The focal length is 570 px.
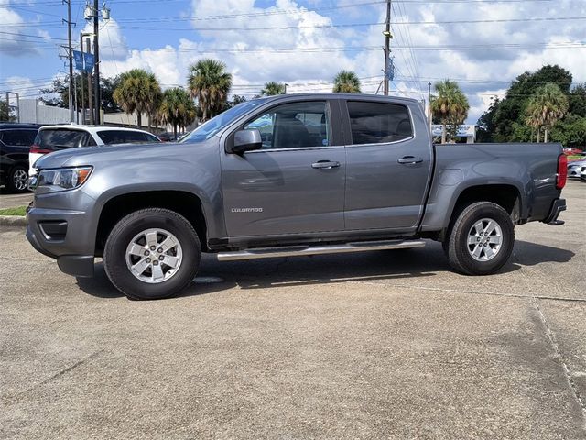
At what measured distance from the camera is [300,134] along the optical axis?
5746 millimetres

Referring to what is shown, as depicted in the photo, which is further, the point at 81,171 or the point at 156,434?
the point at 81,171

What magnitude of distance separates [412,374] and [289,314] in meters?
1.49

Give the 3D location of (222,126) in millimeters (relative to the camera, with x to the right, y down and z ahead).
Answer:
(-703, -921, 5613)

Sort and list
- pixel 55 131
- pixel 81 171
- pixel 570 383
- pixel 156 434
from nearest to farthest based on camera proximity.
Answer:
pixel 156 434 < pixel 570 383 < pixel 81 171 < pixel 55 131

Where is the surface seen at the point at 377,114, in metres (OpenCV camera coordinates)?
(0.91, -1.14, 6.08)

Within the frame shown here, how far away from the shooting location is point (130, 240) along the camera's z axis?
17.2 feet

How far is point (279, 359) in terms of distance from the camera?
13.0 feet

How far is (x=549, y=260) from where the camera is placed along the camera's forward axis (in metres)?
7.42

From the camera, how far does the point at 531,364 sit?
3.93 m

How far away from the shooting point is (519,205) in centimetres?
652

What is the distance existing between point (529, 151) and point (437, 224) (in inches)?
56.9

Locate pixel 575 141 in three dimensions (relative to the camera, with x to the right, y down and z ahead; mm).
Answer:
(39320, -10897, 78875)

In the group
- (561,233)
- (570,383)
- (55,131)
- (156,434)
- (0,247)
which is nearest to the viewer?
(156,434)

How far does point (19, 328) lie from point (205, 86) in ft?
129

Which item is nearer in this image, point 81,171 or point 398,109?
point 81,171

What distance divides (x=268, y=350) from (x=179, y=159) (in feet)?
6.90

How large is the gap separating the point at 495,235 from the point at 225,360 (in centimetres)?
381

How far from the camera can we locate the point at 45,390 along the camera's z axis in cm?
347

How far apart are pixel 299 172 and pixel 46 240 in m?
2.46

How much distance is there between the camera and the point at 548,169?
6523 mm

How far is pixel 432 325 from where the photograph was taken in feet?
15.4

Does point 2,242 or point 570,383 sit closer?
point 570,383
